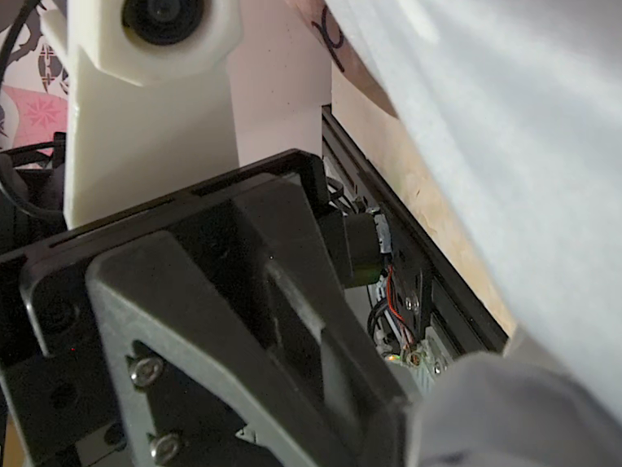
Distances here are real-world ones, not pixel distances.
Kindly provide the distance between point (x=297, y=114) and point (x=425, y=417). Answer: 71.5cm
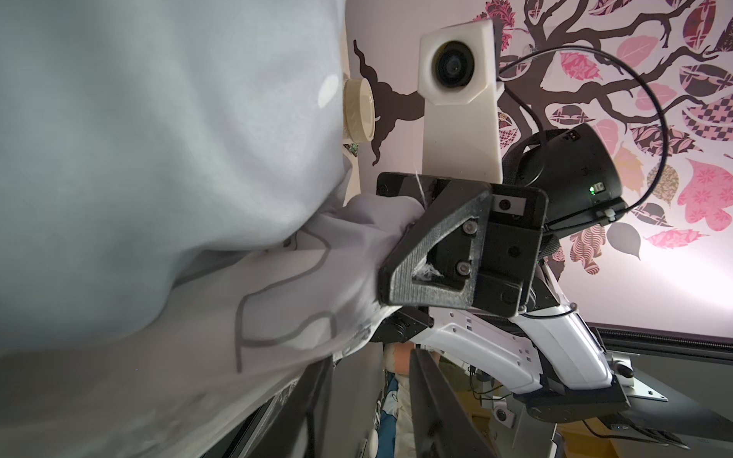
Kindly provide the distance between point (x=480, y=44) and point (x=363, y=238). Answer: 10.2cm
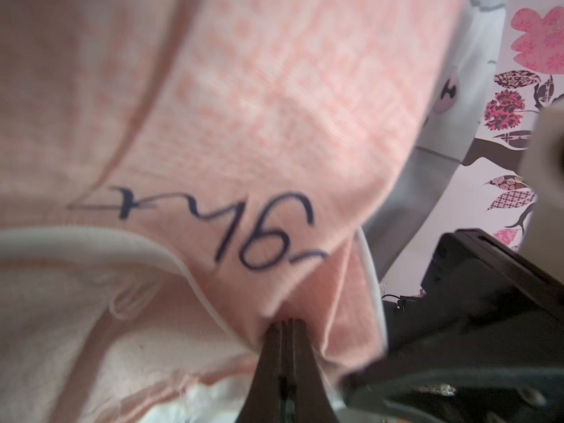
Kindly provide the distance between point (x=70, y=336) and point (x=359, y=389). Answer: 10.2cm
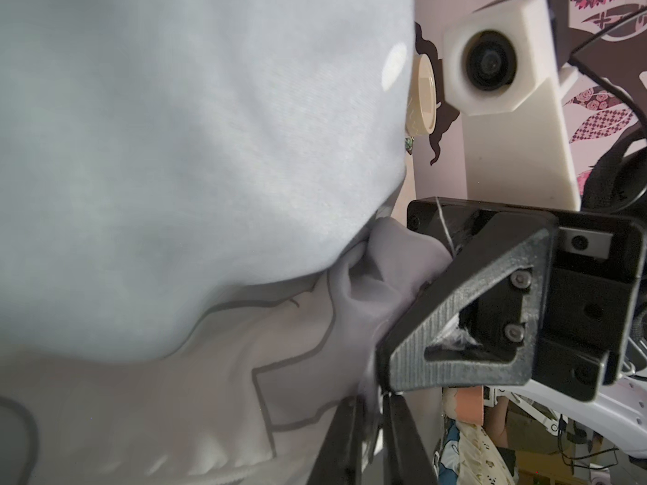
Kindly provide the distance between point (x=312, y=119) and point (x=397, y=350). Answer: 6.2cm
